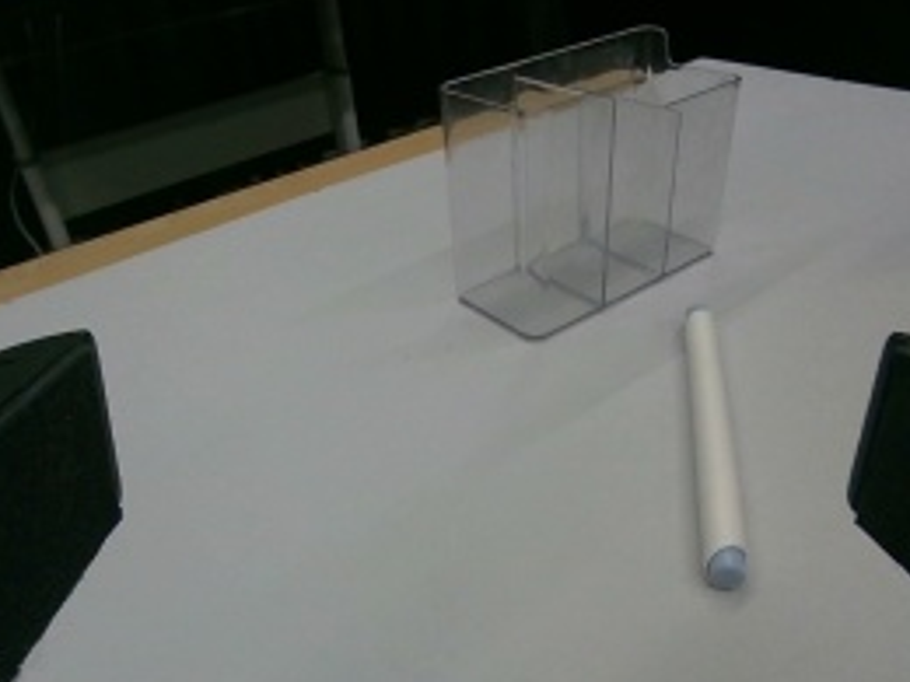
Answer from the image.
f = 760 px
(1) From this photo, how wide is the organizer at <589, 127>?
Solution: Just about 13.5 cm.
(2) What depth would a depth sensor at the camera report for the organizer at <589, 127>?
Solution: Roughly 30.3 cm.
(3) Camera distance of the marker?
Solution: Close to 23.7 cm.
